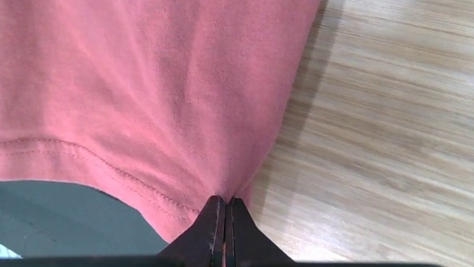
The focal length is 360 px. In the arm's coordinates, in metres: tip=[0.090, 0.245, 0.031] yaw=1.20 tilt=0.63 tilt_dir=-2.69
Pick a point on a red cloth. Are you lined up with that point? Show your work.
Red cloth: at (142, 59)
Where the gripper would land if lowered vertically: (248, 185)
Offset right in the picture ≈ -0.038 m
Offset up in the picture ≈ 0.056 m
Picture right, in the arm's axes = (cos(yaw), sin(yaw)) = (cos(1.20), sin(1.20)) = (0.362, 0.932)
Picture up, in the arm's axes = (-sin(yaw), cos(yaw)) = (-0.932, 0.362)
Move = offset right × picture right + offset up × picture up = -0.038 × (0.362, 0.932) + 0.056 × (-0.932, 0.362) = (-0.066, -0.015) m
Target = tip + move = (0.090, 0.245) + (-0.066, -0.015) = (0.024, 0.230) m
Distance to move = √((-0.066)² + (-0.015)²) = 0.068 m
Lined up (within 0.02 m)? 0.068 ≥ 0.02, so no
